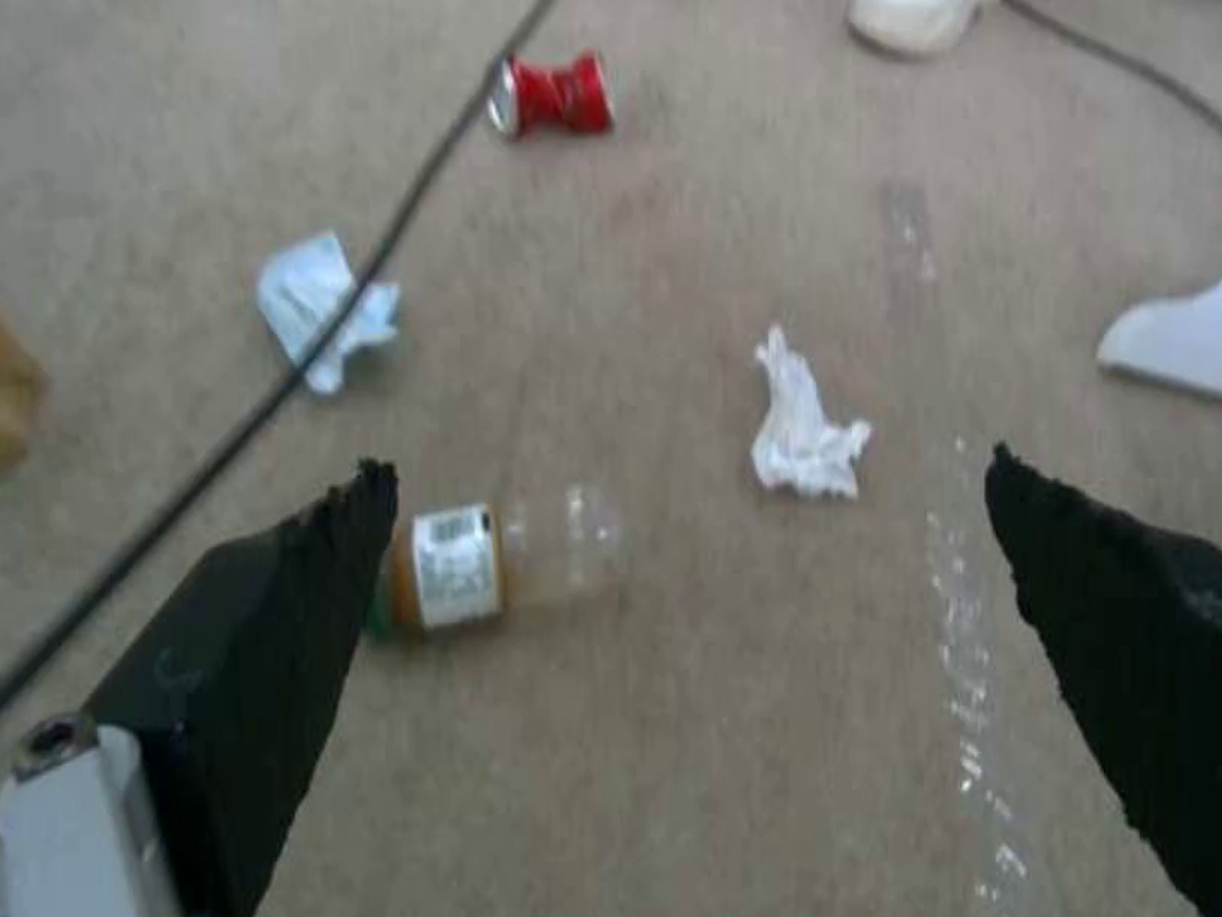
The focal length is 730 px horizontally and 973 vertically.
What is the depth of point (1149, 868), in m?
0.430
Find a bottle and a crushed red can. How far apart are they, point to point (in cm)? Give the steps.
Bottle: at (469, 562), depth ≈ 41.9 cm
Crushed red can: at (569, 98), depth ≈ 67.6 cm
Gap in the image plane ≈ 30.8 cm
Depth gap = 67.6 - 41.9 = 25.7 cm
Straight-line distance = sqrt(gap in the image plane^2 + depth gap^2) = sqrt(30.8^2 + 25.7^2) = 40.1 cm
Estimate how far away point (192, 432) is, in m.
0.496
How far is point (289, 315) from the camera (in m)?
0.521
